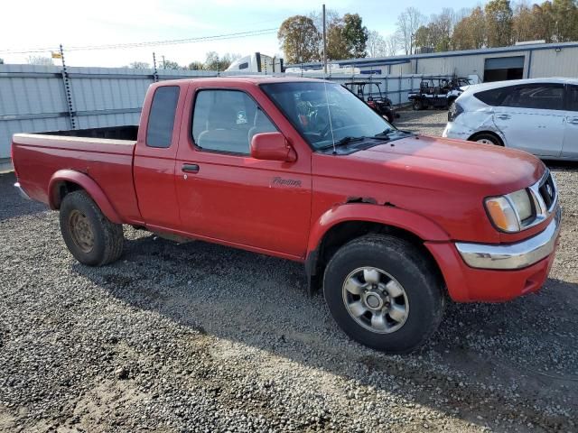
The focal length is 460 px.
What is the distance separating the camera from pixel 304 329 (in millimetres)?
3646

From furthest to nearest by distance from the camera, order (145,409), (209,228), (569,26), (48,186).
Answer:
(569,26), (48,186), (209,228), (145,409)

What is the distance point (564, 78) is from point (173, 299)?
882 cm

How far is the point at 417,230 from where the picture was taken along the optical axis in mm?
2881

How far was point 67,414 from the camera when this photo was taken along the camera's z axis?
279 centimetres

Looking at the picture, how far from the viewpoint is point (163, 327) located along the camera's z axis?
148 inches

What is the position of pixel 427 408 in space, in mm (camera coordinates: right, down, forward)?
(824, 1141, 2727)

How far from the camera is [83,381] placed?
3078mm

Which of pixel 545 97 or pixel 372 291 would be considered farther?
pixel 545 97

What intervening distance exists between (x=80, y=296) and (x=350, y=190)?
285cm

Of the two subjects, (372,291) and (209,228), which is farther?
(209,228)

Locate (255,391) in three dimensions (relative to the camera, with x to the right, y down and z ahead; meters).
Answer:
(-0.22, 1.12, 2.93)

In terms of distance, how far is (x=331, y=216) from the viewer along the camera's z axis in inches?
125

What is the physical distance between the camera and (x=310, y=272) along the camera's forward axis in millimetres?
3406

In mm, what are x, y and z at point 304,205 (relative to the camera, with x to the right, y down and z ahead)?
(115, -82, 3344)

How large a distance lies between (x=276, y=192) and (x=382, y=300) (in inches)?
43.2

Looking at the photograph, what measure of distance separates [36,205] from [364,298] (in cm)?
716

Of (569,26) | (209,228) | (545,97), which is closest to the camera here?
(209,228)

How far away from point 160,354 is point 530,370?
2.56 m

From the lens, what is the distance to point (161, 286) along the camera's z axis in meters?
4.52

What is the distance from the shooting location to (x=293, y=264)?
4.93m

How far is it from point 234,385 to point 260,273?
1.81 metres

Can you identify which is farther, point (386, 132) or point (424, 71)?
point (424, 71)
